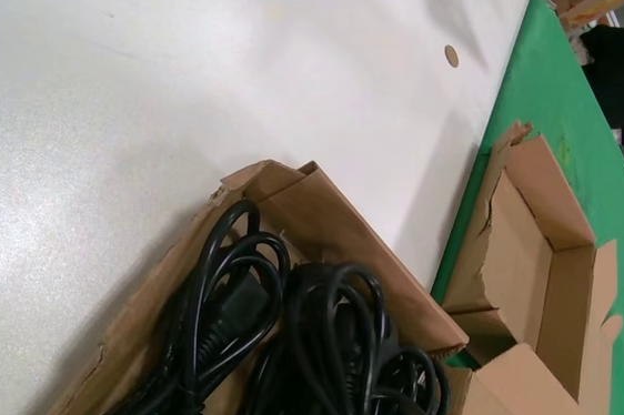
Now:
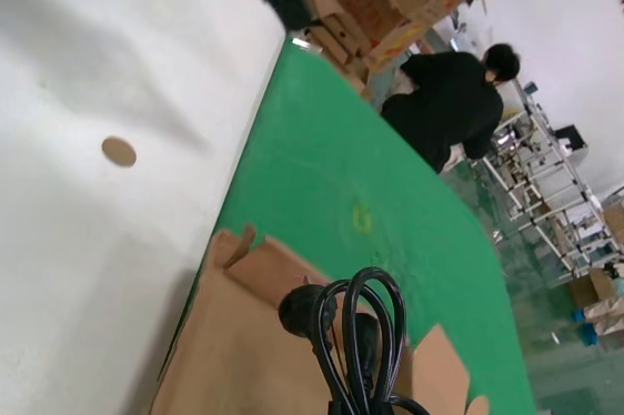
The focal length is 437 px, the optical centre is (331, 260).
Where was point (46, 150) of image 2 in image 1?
[425, 45]
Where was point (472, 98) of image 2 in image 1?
out of view
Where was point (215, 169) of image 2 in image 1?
[490, 85]
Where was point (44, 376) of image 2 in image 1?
[424, 172]
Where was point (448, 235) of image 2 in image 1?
[615, 195]
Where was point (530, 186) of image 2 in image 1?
out of view
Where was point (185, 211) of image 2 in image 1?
[476, 107]
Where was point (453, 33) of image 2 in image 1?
out of view
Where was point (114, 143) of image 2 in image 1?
[450, 50]
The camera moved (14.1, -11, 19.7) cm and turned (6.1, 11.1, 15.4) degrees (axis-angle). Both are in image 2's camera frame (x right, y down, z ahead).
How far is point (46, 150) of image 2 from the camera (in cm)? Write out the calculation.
Same point in image 1: (425, 45)
Lens distortion: small
Without the rotation = (425, 45) rotated by (-6.1, -11.1, -15.4) degrees = (287, 96)
Disparity in x = 287 - 46 = 241 px
Pixels from centre = 287 - 331 = -44 px
Depth = (focal length · move right - pixels from centre · move ahead) / disparity = (437 · 14.1 - (-44) · 19.7) / 241 = (6161.7 - (-866.8)) / 241 = 7028.5 / 241 = 29.2 cm
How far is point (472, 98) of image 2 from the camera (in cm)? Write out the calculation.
Same point in image 1: out of view, so can't triangulate
Depth by eye ≈ 211.6 cm
